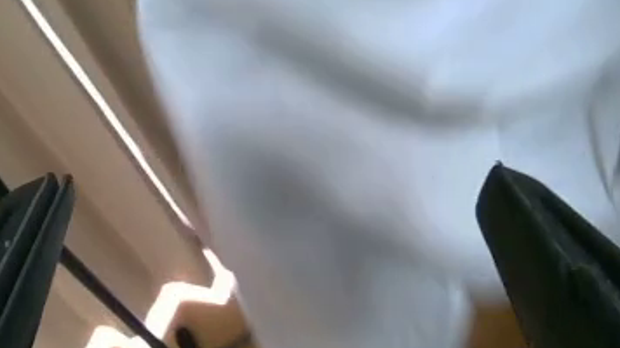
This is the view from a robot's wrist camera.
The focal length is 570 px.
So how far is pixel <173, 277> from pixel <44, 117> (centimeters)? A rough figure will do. 51 cm.
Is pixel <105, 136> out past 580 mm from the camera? Yes.
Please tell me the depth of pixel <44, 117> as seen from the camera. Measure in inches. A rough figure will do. 33 in.
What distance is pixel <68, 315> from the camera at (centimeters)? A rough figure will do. 113 cm.
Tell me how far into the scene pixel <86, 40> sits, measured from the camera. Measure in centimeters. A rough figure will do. 81 cm.
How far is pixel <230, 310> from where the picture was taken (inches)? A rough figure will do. 51 in.
